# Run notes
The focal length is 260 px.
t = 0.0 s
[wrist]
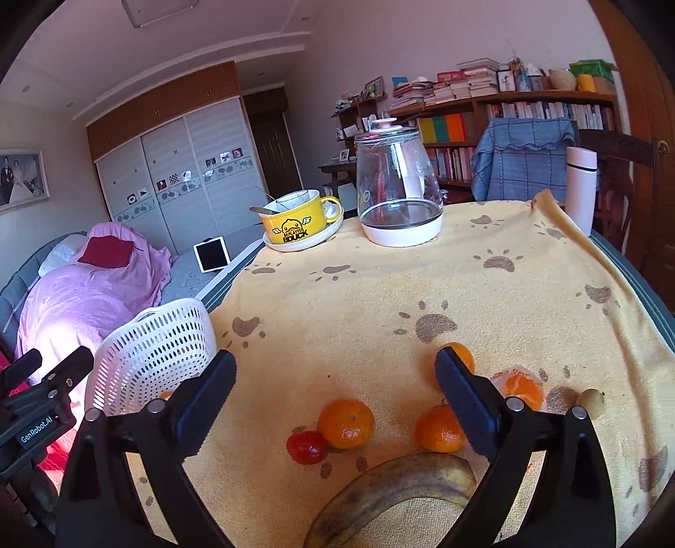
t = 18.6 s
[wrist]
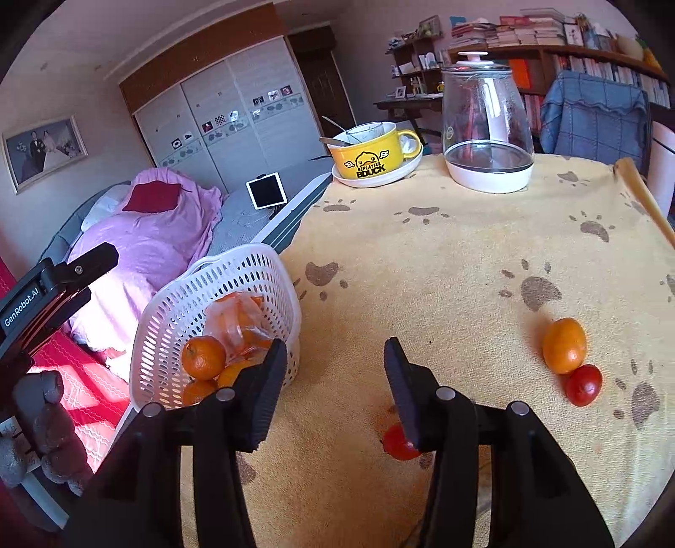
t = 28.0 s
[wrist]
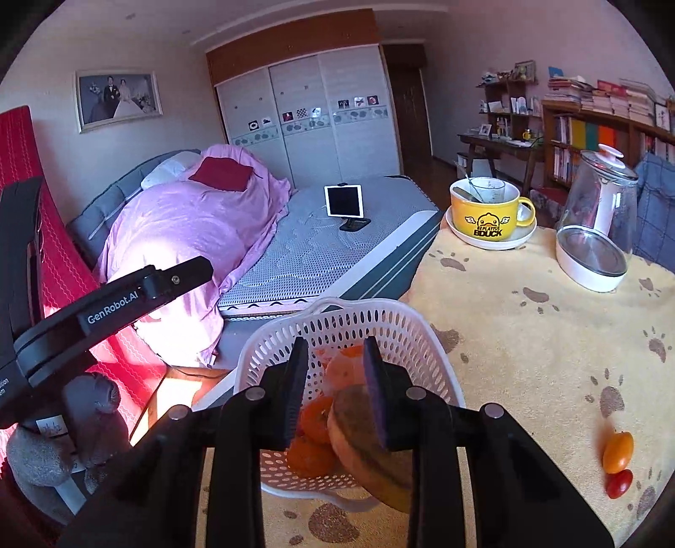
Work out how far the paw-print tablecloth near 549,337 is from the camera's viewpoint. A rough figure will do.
9 inches
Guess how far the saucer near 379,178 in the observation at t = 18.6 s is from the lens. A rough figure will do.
15 inches
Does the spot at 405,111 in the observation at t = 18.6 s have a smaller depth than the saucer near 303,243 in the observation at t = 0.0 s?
nope
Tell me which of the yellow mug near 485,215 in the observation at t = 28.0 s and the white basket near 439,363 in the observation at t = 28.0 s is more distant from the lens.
the yellow mug
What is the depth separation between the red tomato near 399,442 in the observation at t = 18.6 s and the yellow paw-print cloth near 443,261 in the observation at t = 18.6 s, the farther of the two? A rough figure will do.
5 inches
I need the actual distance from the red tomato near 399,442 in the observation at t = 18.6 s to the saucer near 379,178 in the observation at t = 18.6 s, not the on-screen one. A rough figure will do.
15 inches
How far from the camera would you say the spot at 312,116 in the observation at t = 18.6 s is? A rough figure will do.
118 inches
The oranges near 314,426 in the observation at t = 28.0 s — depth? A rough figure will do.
7 inches
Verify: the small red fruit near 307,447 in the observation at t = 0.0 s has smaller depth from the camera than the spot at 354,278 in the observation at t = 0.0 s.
yep
